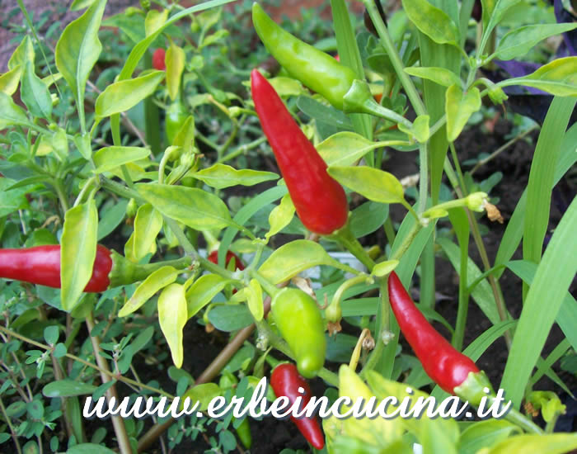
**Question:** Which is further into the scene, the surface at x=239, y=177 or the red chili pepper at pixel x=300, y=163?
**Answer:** The surface at x=239, y=177

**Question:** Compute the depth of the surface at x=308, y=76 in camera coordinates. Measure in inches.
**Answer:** 12.3 inches

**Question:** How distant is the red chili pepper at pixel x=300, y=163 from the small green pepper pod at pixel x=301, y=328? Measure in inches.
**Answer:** 2.1 inches

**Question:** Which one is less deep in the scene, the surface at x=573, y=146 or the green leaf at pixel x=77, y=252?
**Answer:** The green leaf at pixel x=77, y=252

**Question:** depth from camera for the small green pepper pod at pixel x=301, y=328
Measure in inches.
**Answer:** 10.6 inches

